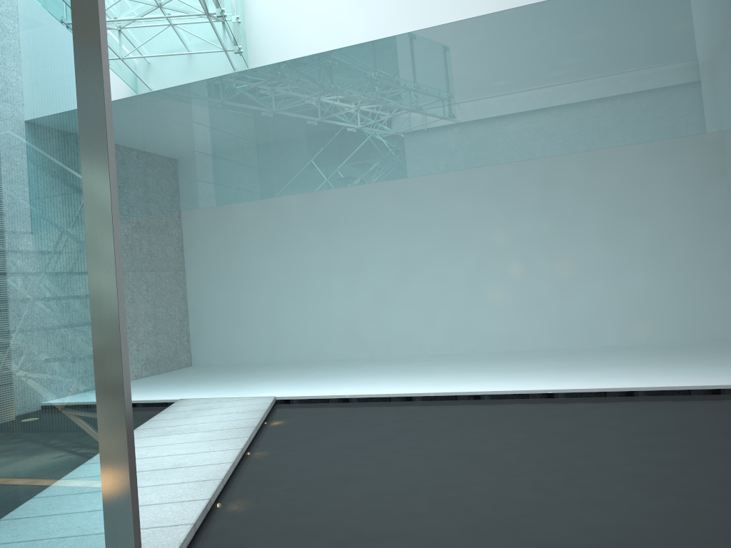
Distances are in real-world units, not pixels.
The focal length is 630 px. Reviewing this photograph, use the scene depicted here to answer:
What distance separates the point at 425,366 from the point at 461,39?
2996mm

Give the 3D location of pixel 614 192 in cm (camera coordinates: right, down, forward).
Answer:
(248, -60, 630)

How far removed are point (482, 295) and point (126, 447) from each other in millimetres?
5383

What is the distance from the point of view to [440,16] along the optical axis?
4600 millimetres

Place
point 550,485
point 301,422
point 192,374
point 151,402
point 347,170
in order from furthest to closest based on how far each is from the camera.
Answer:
point 192,374 → point 151,402 → point 347,170 → point 301,422 → point 550,485

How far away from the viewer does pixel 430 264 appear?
6.95m

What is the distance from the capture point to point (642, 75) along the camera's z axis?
4121 millimetres

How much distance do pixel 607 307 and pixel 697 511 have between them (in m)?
4.37

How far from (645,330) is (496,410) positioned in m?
2.88

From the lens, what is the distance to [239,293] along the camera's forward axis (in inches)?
306

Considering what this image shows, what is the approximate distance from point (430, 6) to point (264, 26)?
1.38 m

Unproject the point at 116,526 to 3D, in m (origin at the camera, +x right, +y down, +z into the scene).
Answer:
(-0.67, 0.74, 1.71)

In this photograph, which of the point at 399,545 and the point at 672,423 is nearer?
the point at 399,545

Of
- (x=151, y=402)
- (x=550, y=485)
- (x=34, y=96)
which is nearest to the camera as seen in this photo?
(x=34, y=96)

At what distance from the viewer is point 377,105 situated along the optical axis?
4761mm

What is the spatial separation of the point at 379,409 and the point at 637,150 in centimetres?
381

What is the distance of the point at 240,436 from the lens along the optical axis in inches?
145

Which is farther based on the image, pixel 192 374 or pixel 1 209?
pixel 192 374

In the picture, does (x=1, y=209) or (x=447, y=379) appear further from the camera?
(x=447, y=379)

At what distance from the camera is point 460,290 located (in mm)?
6820

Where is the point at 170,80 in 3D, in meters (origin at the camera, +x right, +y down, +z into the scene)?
(-1.66, -1.47, 5.41)

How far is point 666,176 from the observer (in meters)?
6.15

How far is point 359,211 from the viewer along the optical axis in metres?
7.25
